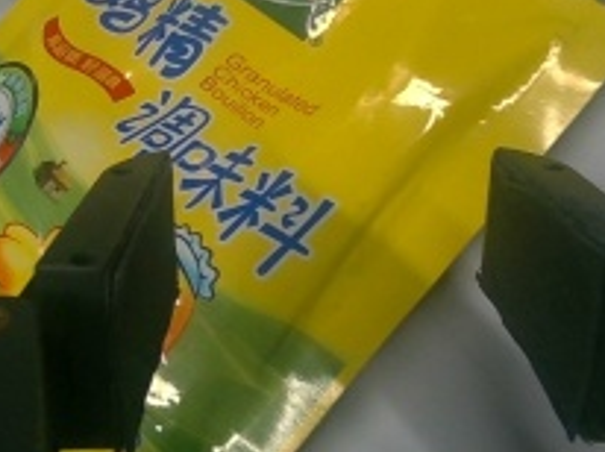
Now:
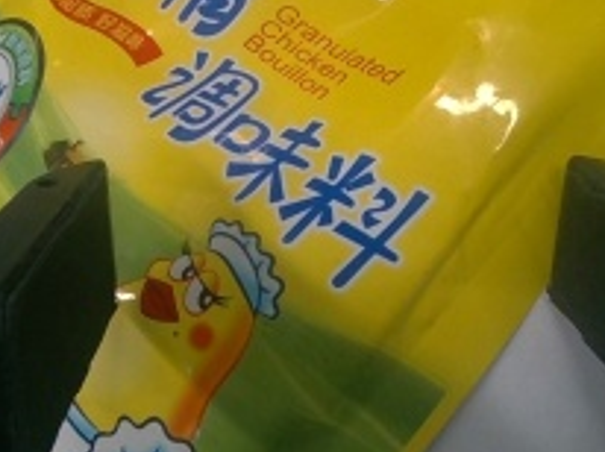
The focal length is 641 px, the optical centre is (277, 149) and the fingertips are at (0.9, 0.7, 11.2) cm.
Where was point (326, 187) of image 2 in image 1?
[255, 196]
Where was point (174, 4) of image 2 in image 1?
[146, 52]
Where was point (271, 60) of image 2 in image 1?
[221, 97]
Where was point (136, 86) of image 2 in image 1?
[112, 118]
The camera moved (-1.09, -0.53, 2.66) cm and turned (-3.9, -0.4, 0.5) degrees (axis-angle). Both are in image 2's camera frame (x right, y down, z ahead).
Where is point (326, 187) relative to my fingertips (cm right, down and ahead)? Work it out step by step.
Same point in image 1: (255, 196)
Lens distortion: small
Without the rotation = (255, 196) rotated by (3.9, 0.4, -0.5) degrees = (260, 152)
Disparity in x = 260 - 326 = -66 px
Pixels from centre = 260 - 277 = -17 px
Depth = (focal length × move right - pixels from centre × move ahead) / disparity = (641 × (-1.09) - (-17) × 2.66) / (-66) = (-698.69 - (-45.22)) / (-66) = -653.47 / (-66) = 9.9 cm
Right of the camera = (x - centre x) × depth / focal length = (326 - 277) × 9.9 / 641 = 0.8 cm
Down from the camera = (y - centre y) × depth / focal length = (187 - 149) × 9.9 / 641 = 0.6 cm
From the fingertips = (right, down, depth) - fingertips = (0.8, 0.6, 9.9) - (0.9, 0.7, 11.2) = (-0.1, -0.1, -1.3) cm
If I closed now, would that point be between the fingertips? yes
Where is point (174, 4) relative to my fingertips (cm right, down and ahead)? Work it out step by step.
Same point in image 1: (146, 52)
Lens distortion: small
Without the rotation = (146, 52) rotated by (3.9, 0.4, -0.5) degrees = (148, 8)
Disparity in x = 148 - 174 = -26 px
Pixels from centre = 148 - 277 = -129 px
Depth = (focal length × move right - pixels from centre × move ahead) / disparity = (641 × (-1.09) - (-129) × 2.66) / (-26) = (-698.69 - (-343.14)) / (-26) = -355.55 / (-26) = 13.7 cm
Right of the camera = (x - centre x) × depth / focal length = (174 - 277) × 13.7 / 641 = -2.2 cm
Down from the camera = (y - centre y) × depth / focal length = (4 - 149) × 13.7 / 641 = -3.1 cm
From the fingertips = (right, down, depth) - fingertips = (-2.2, -3.1, 13.7) - (0.9, 0.7, 11.2) = (-3.1, -3.8, 2.5) cm
If I closed now, would that point be between the fingertips? no
